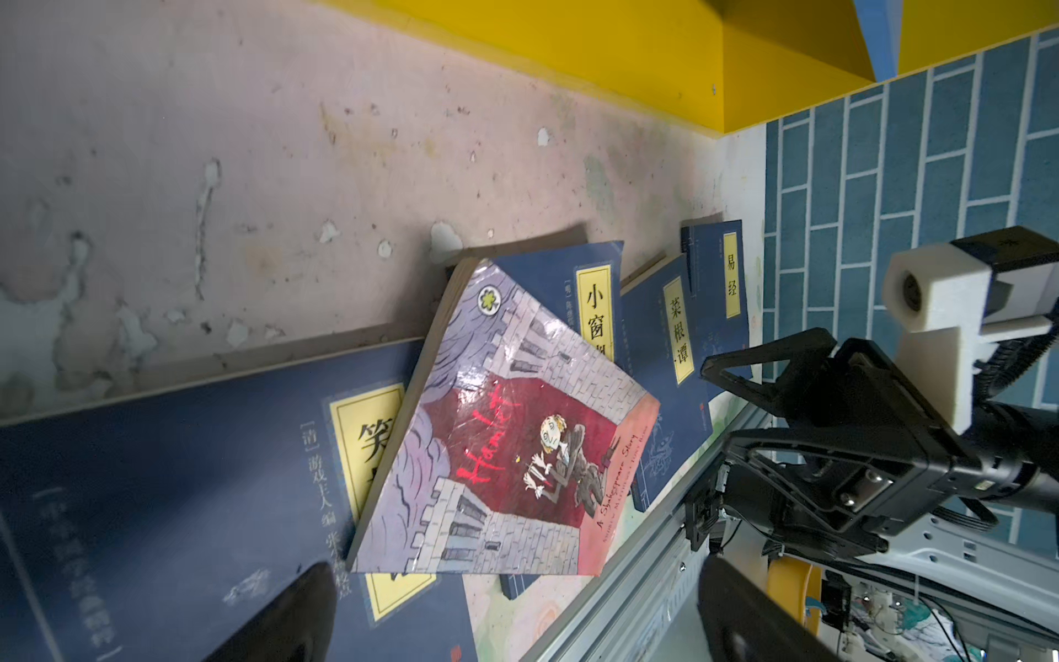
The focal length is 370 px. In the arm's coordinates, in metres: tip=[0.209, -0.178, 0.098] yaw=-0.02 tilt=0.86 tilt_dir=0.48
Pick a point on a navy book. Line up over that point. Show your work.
Navy book: at (663, 359)
Going straight down, the gripper lands at: (378, 490)
Error right in the picture: about 0.276 m
Error up in the picture: about 0.028 m
Picture right, in the arm's axes = (cos(yaw), sin(yaw)) = (cos(-0.02), sin(-0.02)) = (1.000, -0.020)
Picture up, in the arm's axes = (-sin(yaw), cos(yaw)) = (0.020, 1.000)
Move = error right * picture right + error up * picture up = 0.276 * (1.000, -0.020) + 0.028 * (0.020, 1.000) = (0.277, 0.022) m
New position = tip + move = (0.209, -0.178) + (0.277, 0.022) = (0.486, -0.156) m
Length of the move = sqrt(0.277^2 + 0.022^2) = 0.278 m
Lined up already (within 0.02 m)? 0.278 >= 0.02, so no
